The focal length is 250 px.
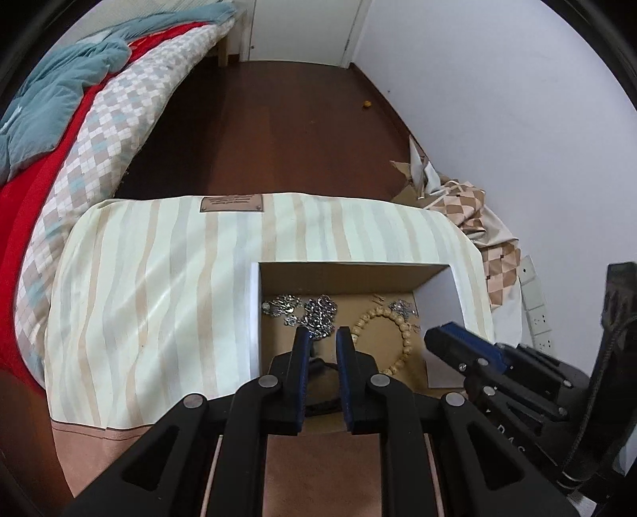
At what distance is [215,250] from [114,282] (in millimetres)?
127

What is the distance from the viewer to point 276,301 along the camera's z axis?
0.752 ft

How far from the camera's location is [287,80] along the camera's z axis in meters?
1.283

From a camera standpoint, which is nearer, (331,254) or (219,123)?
(331,254)

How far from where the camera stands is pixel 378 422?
0.064 m

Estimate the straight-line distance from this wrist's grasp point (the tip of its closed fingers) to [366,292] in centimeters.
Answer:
12.6

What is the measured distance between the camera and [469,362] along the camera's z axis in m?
0.118

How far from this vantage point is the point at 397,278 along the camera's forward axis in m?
0.224

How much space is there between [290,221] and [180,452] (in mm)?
247

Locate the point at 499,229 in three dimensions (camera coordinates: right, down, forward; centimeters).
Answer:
(55.7, -12.7, 60.3)

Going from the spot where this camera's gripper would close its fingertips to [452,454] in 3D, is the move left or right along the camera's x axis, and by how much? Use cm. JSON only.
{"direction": "right", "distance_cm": 3.6}

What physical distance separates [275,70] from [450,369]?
199.4 cm

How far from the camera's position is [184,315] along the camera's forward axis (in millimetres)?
195

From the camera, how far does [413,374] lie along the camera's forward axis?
0.228 metres

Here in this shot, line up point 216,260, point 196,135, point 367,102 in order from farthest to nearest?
1. point 367,102
2. point 196,135
3. point 216,260

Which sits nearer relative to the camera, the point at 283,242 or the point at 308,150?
the point at 283,242

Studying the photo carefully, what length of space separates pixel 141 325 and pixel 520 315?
36.79 inches

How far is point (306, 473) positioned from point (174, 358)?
161 millimetres

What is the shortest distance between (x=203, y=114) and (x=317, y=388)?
134.5 centimetres

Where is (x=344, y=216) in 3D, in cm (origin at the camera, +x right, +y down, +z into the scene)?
(2.9, -6.4, 28.9)

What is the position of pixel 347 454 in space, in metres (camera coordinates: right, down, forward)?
(0.026, 0.176, 0.183)

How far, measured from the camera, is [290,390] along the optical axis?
0.250 feet

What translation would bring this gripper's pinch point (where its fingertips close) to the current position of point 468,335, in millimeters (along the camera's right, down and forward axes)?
(103, 11, 12)

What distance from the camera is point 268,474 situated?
0.529 ft

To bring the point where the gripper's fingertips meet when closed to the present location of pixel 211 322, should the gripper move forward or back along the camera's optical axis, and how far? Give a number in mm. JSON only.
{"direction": "forward", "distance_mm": 73}

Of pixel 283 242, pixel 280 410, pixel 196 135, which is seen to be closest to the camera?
pixel 280 410

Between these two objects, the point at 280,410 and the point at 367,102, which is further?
the point at 367,102
